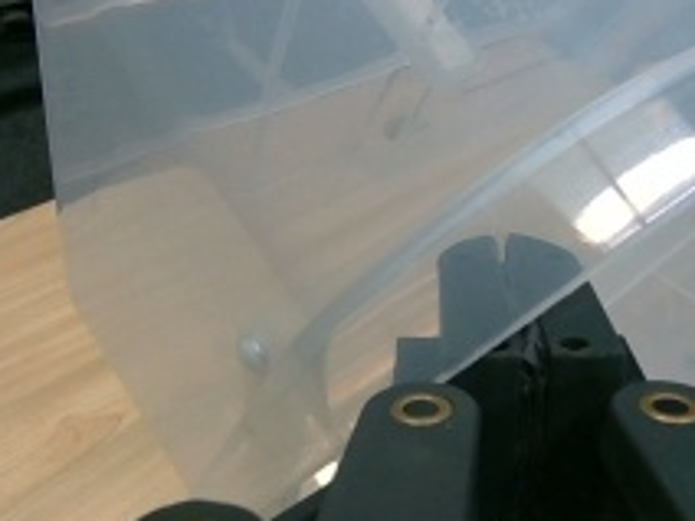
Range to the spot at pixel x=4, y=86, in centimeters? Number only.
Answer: 184.8
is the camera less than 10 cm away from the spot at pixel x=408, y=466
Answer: Yep.
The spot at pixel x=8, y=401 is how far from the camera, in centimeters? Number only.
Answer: 37.8
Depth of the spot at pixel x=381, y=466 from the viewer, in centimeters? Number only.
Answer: 6.8
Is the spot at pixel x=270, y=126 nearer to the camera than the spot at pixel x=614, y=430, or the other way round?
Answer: spot at pixel x=614, y=430
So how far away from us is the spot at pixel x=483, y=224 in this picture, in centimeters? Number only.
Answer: 9.6
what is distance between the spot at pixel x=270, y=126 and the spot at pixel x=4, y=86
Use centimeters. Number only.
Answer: 192.6
